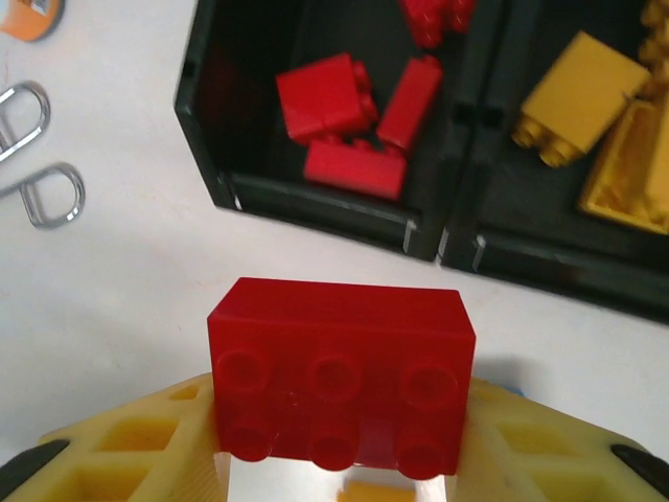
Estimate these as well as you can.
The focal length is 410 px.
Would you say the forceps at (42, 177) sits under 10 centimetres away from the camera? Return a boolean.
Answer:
false
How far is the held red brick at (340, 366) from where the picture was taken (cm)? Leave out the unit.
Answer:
7.4
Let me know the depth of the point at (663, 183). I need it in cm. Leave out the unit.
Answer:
14.6
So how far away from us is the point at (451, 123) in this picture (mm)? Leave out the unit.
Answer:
143
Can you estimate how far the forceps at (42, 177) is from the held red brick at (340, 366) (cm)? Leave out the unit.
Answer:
30.9
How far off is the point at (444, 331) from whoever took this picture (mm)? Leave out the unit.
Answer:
72
